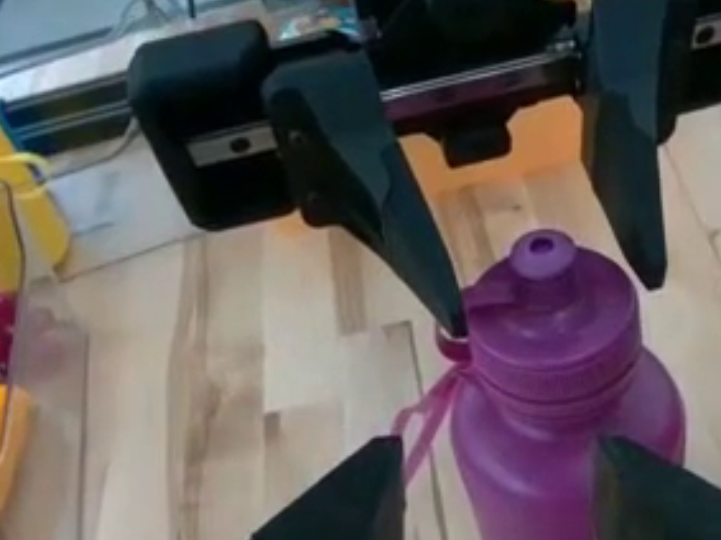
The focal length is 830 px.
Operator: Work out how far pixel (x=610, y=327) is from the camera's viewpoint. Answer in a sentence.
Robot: Relative to the camera, pixel (x=610, y=327) sits at a depth of 20 cm.
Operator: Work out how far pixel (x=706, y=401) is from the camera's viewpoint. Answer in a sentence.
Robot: Relative to the camera, pixel (x=706, y=401) sits at a depth of 38 cm.
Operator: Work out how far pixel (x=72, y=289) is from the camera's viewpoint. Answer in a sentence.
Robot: Relative to the camera, pixel (x=72, y=289) sits at a depth of 57 cm.
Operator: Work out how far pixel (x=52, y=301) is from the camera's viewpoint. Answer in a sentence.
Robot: Relative to the camera, pixel (x=52, y=301) sits at a depth of 56 cm.
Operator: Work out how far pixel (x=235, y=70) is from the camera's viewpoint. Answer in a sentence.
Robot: Relative to the camera, pixel (x=235, y=70) sits at a depth of 22 cm.
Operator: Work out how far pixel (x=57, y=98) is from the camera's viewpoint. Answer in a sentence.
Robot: Relative to the camera, pixel (x=57, y=98) sits at a depth of 74 cm.
